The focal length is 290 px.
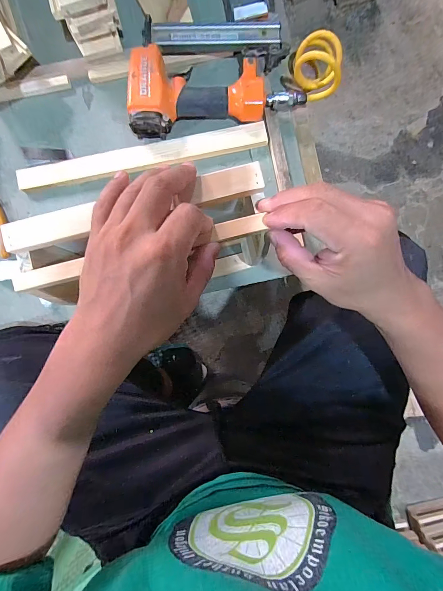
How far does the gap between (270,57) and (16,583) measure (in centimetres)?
64.7

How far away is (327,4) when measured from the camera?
3.166ft

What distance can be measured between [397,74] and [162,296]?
4.068 ft

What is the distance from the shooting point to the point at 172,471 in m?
0.407

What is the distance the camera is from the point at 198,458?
416mm

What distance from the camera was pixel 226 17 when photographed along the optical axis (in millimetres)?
469

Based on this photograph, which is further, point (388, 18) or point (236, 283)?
point (388, 18)

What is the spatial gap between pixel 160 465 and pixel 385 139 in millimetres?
1118

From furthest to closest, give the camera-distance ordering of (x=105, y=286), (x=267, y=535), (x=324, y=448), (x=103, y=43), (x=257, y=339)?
(x=257, y=339), (x=103, y=43), (x=324, y=448), (x=267, y=535), (x=105, y=286)

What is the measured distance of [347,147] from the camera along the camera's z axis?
0.951 m

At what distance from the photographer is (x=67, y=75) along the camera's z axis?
45.5 cm

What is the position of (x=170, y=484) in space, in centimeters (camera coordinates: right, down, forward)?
(-6.9, 25.7, 39.8)

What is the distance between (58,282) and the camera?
0.254m

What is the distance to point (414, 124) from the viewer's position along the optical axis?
957mm

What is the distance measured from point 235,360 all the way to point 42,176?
0.682m

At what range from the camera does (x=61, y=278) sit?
0.829 feet

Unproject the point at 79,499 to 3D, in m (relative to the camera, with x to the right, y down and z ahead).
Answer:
(-0.177, 0.254, 0.366)

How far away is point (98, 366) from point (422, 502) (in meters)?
1.103

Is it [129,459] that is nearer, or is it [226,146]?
[129,459]

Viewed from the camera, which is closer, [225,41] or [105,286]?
[105,286]

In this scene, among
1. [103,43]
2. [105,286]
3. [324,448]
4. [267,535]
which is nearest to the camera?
[105,286]

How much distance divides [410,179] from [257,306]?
0.642m

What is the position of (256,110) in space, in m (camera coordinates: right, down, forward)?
(0.051, -0.269, 0.428)
